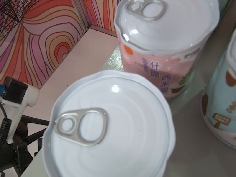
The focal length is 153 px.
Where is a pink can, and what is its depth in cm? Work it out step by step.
Pixel: (163, 29)
Opposite edges: (116, 9), (202, 49)
Apparent size = √((202 - 116)² + (49 - 9)²) = 95 px
True size ≈ 7.3 cm
Depth = focal length · true size / apparent size = 153 · 7.3 / 95 = 11.8 cm
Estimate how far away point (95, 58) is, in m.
0.68
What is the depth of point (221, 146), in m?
0.13
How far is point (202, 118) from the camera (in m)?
0.14
